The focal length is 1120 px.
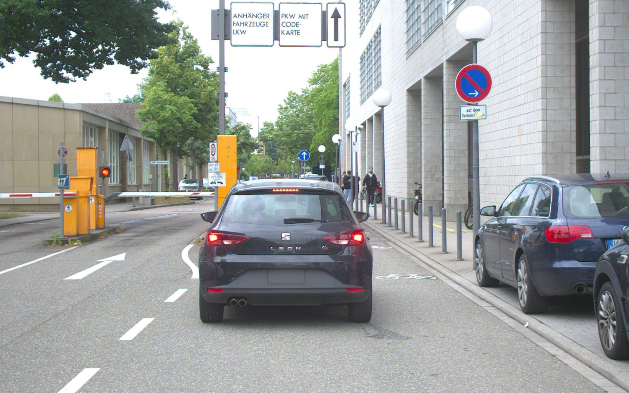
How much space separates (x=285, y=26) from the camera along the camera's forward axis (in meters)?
26.7

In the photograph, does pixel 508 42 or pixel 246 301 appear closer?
pixel 246 301

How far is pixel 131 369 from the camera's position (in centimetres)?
888

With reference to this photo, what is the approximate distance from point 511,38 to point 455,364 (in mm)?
16300

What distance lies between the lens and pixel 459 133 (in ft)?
108

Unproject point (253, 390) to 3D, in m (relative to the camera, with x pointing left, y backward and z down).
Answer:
(0.43, -8.06, 1.41)

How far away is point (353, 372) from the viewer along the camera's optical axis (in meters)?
8.81

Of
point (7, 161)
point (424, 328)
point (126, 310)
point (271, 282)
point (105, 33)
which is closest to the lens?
point (271, 282)

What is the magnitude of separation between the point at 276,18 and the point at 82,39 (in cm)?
1520

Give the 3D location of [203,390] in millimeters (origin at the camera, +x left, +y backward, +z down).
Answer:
(772, -7960, 1396)

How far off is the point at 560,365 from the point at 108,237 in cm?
1877

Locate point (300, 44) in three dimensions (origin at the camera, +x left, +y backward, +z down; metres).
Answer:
(0.29, -26.58, -3.49)

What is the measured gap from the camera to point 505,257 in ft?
43.6

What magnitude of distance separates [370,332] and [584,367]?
254cm

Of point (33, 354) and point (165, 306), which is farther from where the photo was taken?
point (165, 306)

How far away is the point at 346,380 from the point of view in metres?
8.40

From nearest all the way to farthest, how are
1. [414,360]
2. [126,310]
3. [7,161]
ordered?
[414,360]
[126,310]
[7,161]

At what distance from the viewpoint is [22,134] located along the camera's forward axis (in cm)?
5385

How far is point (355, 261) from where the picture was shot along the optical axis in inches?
414

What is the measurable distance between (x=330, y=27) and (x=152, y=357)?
1812 centimetres

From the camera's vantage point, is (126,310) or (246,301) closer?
(246,301)

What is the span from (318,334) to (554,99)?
11279 millimetres

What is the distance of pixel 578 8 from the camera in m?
20.6
